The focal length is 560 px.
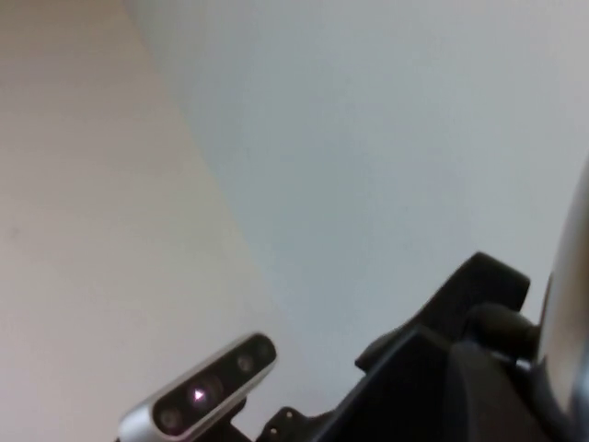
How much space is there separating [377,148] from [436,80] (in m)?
0.116

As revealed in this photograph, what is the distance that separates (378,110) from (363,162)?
0.236 feet

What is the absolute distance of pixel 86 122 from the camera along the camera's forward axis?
90.5cm

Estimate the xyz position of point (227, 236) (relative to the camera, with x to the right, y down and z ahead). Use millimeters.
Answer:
(-112, 5, 960)

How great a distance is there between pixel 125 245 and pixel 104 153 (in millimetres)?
155

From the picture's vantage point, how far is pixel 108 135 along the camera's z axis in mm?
915

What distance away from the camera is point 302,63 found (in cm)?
73.6

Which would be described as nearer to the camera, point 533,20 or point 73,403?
point 533,20

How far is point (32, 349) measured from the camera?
79.7 cm

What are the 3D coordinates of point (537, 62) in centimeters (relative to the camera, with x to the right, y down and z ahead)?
(22.8, -16.0, 52.7)

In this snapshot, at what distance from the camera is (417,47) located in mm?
611

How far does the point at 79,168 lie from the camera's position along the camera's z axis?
0.883 m

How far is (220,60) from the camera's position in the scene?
852 mm

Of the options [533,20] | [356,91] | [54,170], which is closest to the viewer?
[533,20]

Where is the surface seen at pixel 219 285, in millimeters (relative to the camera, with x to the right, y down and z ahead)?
(-123, 88, 932)

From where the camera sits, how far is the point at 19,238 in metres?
0.826

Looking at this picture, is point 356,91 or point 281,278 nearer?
point 356,91

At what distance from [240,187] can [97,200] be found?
0.741ft

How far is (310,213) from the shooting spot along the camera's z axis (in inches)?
32.15

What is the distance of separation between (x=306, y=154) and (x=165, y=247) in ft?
0.952

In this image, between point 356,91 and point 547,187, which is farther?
point 356,91

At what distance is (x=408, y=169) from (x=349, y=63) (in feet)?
0.489

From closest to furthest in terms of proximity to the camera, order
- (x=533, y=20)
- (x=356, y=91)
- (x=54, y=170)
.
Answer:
(x=533, y=20) < (x=356, y=91) < (x=54, y=170)
